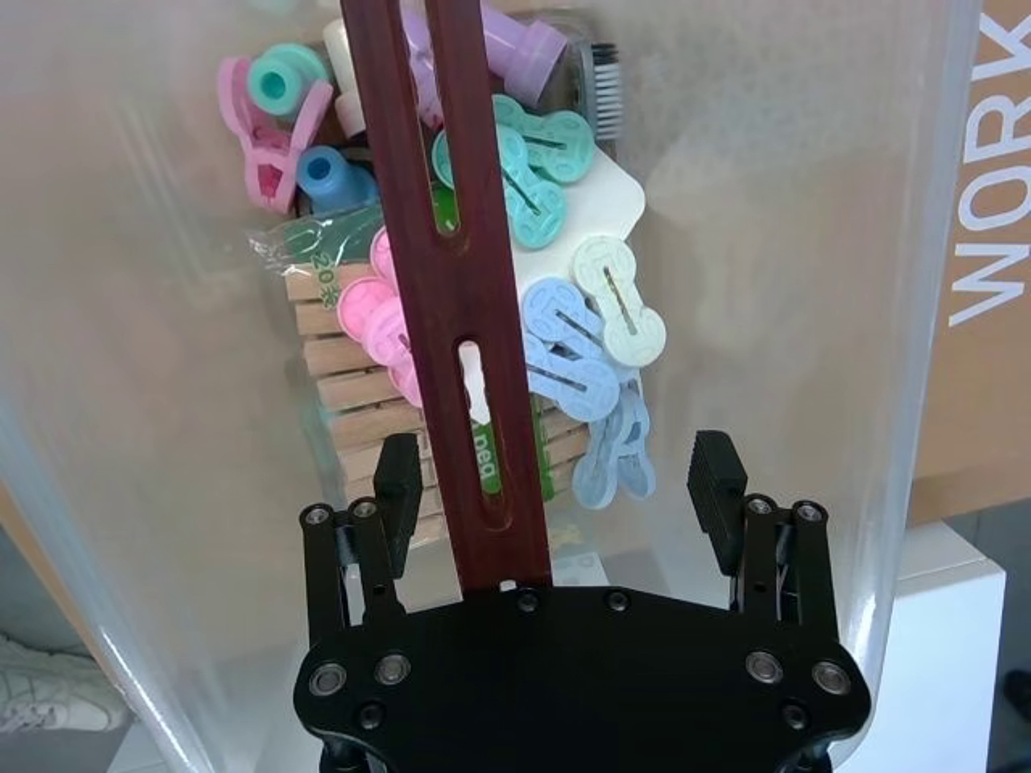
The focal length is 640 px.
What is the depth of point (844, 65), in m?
0.25
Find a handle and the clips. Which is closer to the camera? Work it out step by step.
Handle: at (437, 242), depth ≈ 10.7 cm
Clips: at (564, 338), depth ≈ 24.6 cm
Depths: 10.7 < 24.6
Answer: handle
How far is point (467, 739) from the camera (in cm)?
9.8
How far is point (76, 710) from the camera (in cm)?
93.0
